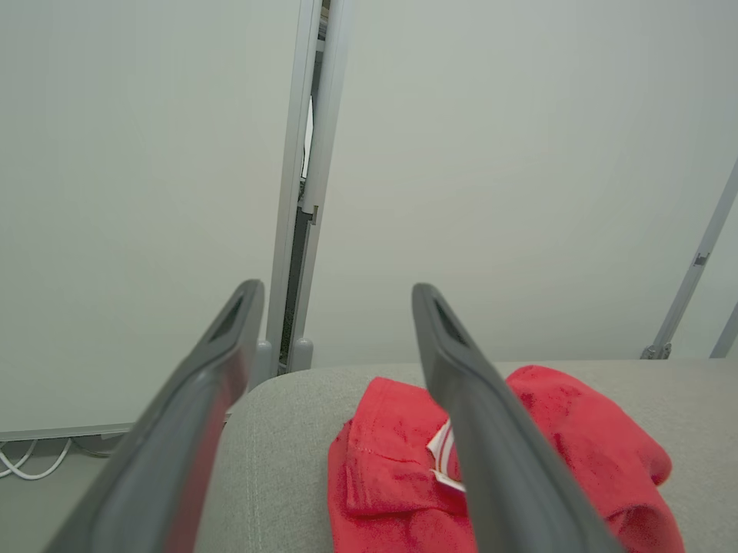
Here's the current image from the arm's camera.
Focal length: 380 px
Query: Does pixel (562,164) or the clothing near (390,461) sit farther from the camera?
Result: pixel (562,164)
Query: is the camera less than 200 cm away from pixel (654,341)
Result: Yes.
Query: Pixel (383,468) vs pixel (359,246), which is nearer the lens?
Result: pixel (383,468)
